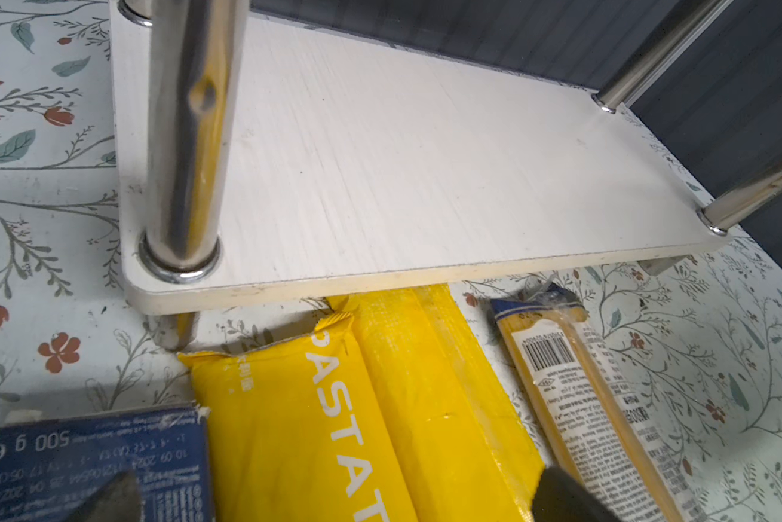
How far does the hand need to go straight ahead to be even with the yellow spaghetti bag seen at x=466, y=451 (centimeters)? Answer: Around 7.3 centimeters.
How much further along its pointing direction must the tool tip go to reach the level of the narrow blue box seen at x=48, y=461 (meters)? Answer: Around 0.027 meters.
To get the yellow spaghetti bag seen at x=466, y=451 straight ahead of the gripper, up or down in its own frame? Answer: Down.
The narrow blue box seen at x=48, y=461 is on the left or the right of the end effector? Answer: Left.
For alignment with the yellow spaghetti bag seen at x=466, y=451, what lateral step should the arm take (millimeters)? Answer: Right by 63 millimeters.
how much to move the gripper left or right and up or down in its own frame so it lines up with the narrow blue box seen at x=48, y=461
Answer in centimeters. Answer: Left by 9.4 centimeters, then down by 2.6 centimeters.
